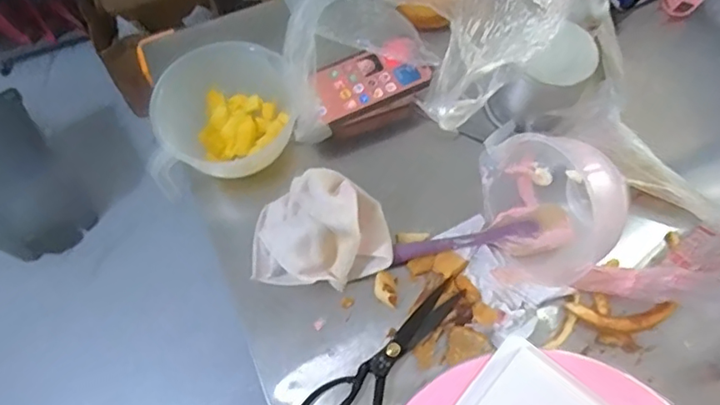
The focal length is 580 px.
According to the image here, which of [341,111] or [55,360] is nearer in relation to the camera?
[341,111]

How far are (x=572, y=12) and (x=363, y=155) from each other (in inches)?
12.11

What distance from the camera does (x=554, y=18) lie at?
1.935 feet

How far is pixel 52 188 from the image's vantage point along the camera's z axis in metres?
1.61

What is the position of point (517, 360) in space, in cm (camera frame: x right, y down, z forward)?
(13.0, 13.0, 47.9)

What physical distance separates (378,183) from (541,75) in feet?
0.89

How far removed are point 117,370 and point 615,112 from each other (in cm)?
140.2

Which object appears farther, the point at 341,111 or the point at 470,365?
the point at 341,111

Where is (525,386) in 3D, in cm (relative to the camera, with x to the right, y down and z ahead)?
(13.3, 14.8, 47.1)

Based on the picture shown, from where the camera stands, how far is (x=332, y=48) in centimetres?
70.1

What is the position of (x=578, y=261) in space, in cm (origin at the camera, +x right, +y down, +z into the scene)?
(21.2, 5.7, 56.6)

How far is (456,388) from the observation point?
478 millimetres

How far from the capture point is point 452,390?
1.567 ft

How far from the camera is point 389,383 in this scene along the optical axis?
1.978 feet

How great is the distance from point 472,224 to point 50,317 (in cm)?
129.4

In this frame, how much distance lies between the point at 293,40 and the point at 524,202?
326 mm

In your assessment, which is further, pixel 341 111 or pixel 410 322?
pixel 341 111

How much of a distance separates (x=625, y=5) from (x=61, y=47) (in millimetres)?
1530

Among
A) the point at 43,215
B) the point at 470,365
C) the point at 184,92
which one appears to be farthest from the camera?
the point at 43,215

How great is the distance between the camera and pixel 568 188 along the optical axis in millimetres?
648

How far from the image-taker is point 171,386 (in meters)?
1.57

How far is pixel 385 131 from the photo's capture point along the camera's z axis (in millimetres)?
775

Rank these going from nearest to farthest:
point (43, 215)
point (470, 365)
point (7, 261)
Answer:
point (470, 365), point (7, 261), point (43, 215)
